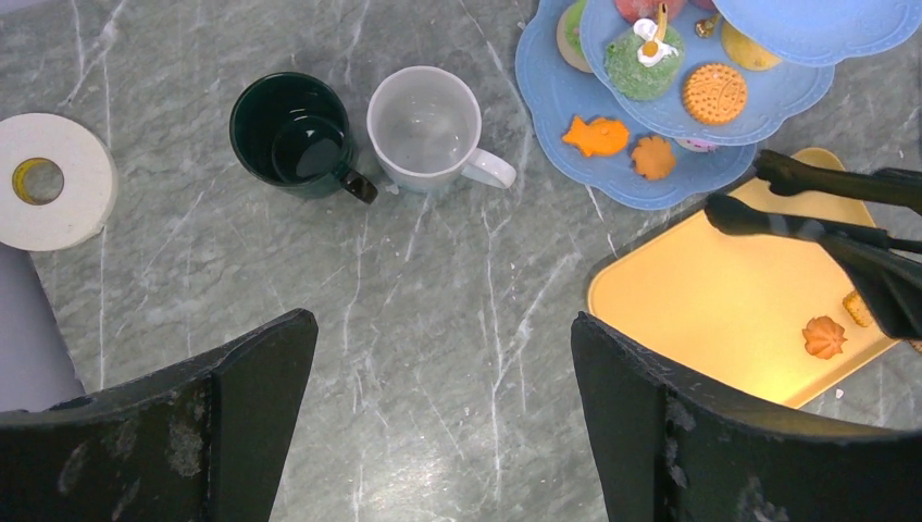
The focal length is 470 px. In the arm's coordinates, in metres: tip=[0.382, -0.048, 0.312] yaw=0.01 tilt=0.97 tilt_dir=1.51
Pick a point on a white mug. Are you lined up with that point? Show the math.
White mug: pixel (424, 109)
Where the gripper would land, going straight down: (425, 306)
Gap right in the image ~ -0.003 m
Gap up in the image ~ 0.177 m
Image right, in the arm's axes = (cos(yaw), sin(yaw)) = (cos(0.01), sin(0.01)) = (1.000, 0.010)
Image up, in the arm's axes = (-sin(yaw), cos(yaw)) = (-0.010, 1.000)
Move = gap right * image right + gap up * image up = -0.003 * (1.000, 0.010) + 0.177 * (-0.010, 1.000) = (-0.005, 0.177) m
Goal = tip + move = (0.382, -0.048) + (-0.005, 0.177) = (0.377, 0.129) m
Length of the move = sqrt((-0.005)**2 + 0.177**2) = 0.177 m
Lined up (within 0.02 m)? 0.177 >= 0.02, so no
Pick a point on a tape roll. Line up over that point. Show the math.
Tape roll: pixel (49, 223)
Where the gripper would land, going straight down: (425, 306)
Gap right in the image ~ -0.331 m
Gap up in the image ~ 0.070 m
Image right, in the arm's axes = (cos(yaw), sin(yaw)) = (cos(0.01), sin(0.01)) = (1.000, 0.010)
Image up, in the arm's axes = (-sin(yaw), cos(yaw)) = (-0.010, 1.000)
Move = gap right * image right + gap up * image up = -0.331 * (1.000, 0.010) + 0.070 * (-0.010, 1.000) = (-0.332, 0.067) m
Goal = tip + move = (0.382, -0.048) + (-0.332, 0.067) = (0.050, 0.019) m
Length of the move = sqrt((-0.332)**2 + 0.067**2) = 0.339 m
Lined up to begin with (within 0.02 m)? 0.339 >= 0.02, so no
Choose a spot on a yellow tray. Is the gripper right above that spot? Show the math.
Yellow tray: pixel (712, 296)
Where the gripper would land, going straight down: (425, 306)
Gap right in the image ~ 0.289 m
Gap up in the image ~ 0.011 m
Image right, in the arm's axes = (cos(yaw), sin(yaw)) = (cos(0.01), sin(0.01)) = (1.000, 0.010)
Image up, in the arm's axes = (-sin(yaw), cos(yaw)) = (-0.010, 1.000)
Move = gap right * image right + gap up * image up = 0.289 * (1.000, 0.010) + 0.011 * (-0.010, 1.000) = (0.289, 0.014) m
Goal = tip + move = (0.382, -0.048) + (0.289, 0.014) = (0.671, -0.034) m
Length of the move = sqrt(0.289**2 + 0.014**2) = 0.289 m
Lined up (within 0.02 m)? 0.289 >= 0.02, so no
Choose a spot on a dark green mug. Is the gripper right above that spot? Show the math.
Dark green mug: pixel (293, 144)
Where the gripper would land, going straight down: (425, 306)
Gap right in the image ~ -0.124 m
Gap up in the image ~ 0.148 m
Image right, in the arm's axes = (cos(yaw), sin(yaw)) = (cos(0.01), sin(0.01)) = (1.000, 0.010)
Image up, in the arm's axes = (-sin(yaw), cos(yaw)) = (-0.010, 1.000)
Move = gap right * image right + gap up * image up = -0.124 * (1.000, 0.010) + 0.148 * (-0.010, 1.000) = (-0.125, 0.147) m
Goal = tip + move = (0.382, -0.048) + (-0.125, 0.147) = (0.257, 0.099) m
Length of the move = sqrt((-0.125)**2 + 0.147**2) = 0.193 m
Lined up (within 0.02 m)? 0.193 >= 0.02, so no
